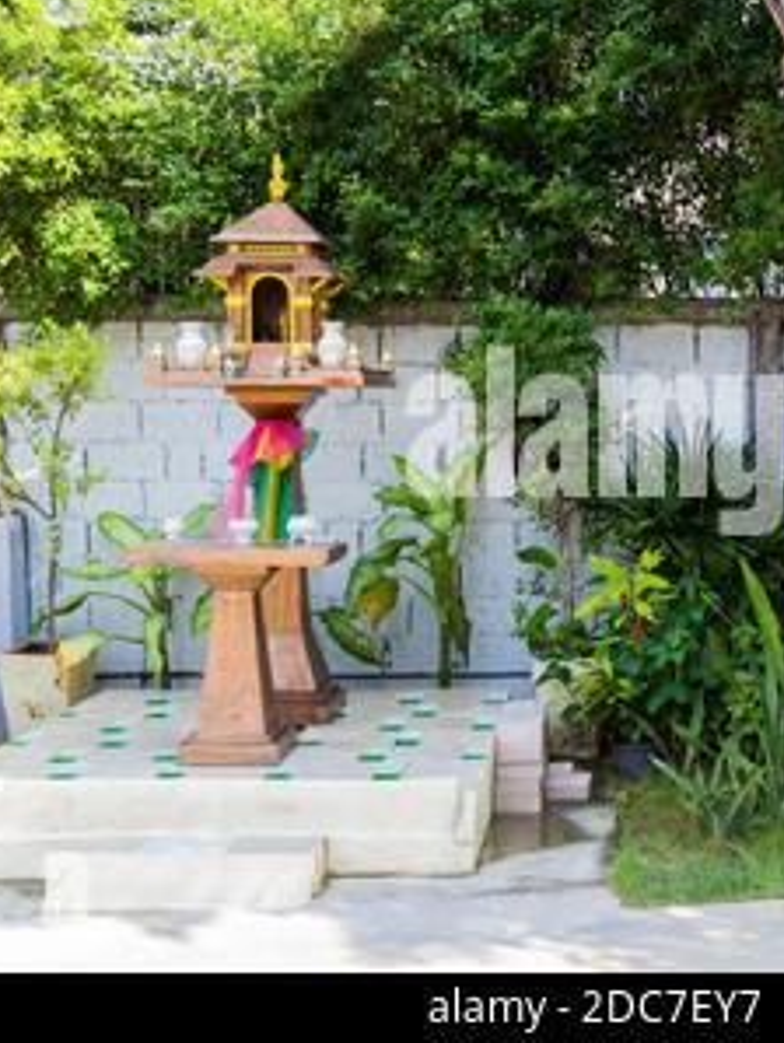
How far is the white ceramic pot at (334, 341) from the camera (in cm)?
832.0
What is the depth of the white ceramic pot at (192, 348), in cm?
823.4
